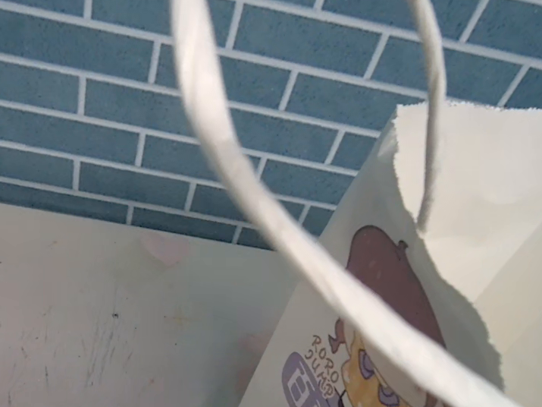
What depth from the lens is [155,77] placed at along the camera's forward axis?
48.4 cm

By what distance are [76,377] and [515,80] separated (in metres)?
0.45

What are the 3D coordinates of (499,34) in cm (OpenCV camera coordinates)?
(17.4, -11.9, 51.1)

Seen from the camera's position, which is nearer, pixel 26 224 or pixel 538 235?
pixel 538 235

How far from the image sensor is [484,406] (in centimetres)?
7.2

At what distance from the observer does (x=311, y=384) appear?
0.24 meters

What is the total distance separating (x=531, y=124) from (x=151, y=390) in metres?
0.29

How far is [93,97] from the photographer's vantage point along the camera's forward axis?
1.592ft

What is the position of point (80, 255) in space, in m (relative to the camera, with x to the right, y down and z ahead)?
(-0.188, 0.046, 0.476)

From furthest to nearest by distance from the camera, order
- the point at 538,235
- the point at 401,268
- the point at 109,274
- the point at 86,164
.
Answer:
the point at 86,164 → the point at 109,274 → the point at 538,235 → the point at 401,268

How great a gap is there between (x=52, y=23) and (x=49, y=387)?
11.46 inches

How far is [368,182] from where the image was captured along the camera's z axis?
19.5cm

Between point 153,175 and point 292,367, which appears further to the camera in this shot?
point 153,175

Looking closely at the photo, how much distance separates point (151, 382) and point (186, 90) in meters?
0.37

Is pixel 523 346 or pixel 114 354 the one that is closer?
pixel 523 346

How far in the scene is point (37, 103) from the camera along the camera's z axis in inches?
18.82

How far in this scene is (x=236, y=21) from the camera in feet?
1.54

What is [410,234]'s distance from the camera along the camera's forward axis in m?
0.16

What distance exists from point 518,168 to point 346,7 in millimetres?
266

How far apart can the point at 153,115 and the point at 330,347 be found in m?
0.34

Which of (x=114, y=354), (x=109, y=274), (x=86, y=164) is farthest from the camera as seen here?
(x=86, y=164)

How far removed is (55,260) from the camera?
18.12 inches

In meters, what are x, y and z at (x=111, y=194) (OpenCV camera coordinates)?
(-0.176, -0.010, 0.545)
